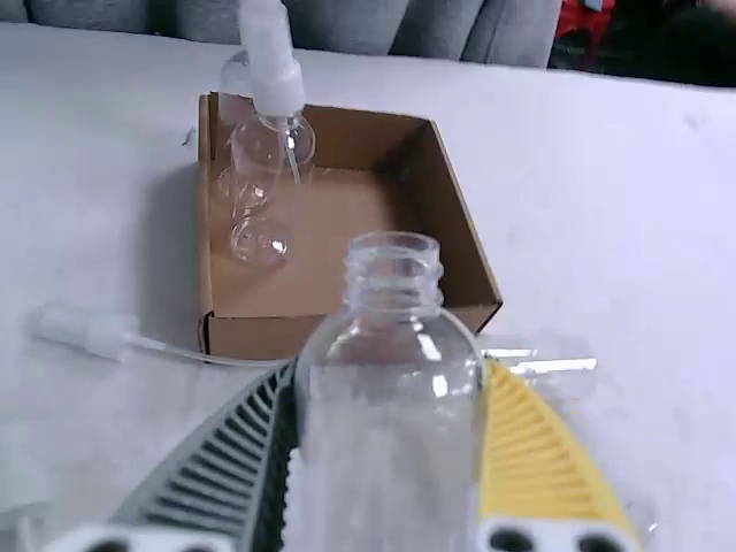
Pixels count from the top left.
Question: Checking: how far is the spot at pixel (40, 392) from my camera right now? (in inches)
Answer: ~9.5 inches

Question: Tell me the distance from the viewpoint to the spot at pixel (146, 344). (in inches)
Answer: ~10.5 inches

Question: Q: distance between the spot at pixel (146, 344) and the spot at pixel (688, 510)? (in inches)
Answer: ~12.2 inches

